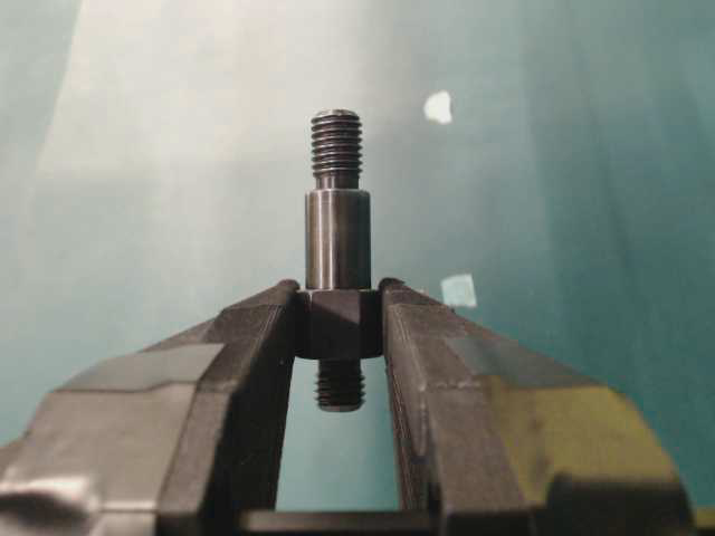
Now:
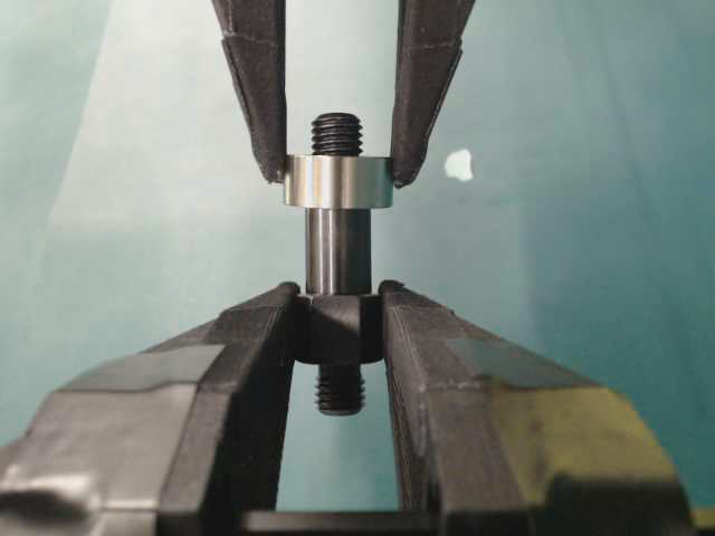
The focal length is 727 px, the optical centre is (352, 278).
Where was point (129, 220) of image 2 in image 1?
[116, 166]
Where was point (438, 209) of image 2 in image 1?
[419, 151]
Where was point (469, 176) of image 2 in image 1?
[448, 119]
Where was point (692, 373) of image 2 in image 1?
[659, 306]
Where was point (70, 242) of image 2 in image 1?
[60, 188]
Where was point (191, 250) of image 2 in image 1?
[178, 195]
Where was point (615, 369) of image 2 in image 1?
[586, 302]
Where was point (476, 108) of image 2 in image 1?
[456, 51]
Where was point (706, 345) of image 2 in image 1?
[673, 279]
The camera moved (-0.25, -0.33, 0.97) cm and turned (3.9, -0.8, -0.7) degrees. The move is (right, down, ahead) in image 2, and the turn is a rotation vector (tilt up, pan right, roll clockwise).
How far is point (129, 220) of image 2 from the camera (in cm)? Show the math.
In image 1: (116, 166)
Lens distortion: small
Without the rotation = (116, 166) rotated by (-3.9, 0.8, 0.7) degrees = (130, 214)
Shift in y = 214 - 220 = -6 px, too small to triangulate
Depth ≈ 29.6 cm
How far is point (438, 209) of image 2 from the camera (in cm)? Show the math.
In image 1: (419, 151)
Lens distortion: small
Without the rotation = (419, 151) rotated by (-3.9, 0.8, 0.7) degrees = (430, 202)
Shift in x = 430 - 438 = -8 px, too small to triangulate
Depth ≈ 28.5 cm
